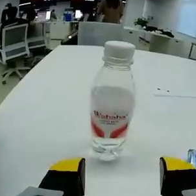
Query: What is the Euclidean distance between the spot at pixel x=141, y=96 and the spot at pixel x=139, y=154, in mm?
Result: 200 millimeters
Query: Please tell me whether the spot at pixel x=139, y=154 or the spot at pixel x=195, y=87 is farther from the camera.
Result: the spot at pixel x=195, y=87
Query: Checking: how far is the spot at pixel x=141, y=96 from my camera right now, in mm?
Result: 377 millimeters
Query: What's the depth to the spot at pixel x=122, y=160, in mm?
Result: 206 millimeters
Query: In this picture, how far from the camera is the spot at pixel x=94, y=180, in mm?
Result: 175 millimeters
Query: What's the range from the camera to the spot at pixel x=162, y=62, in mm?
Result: 695 millimeters
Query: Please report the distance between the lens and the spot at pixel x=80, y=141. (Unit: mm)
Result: 238 millimeters
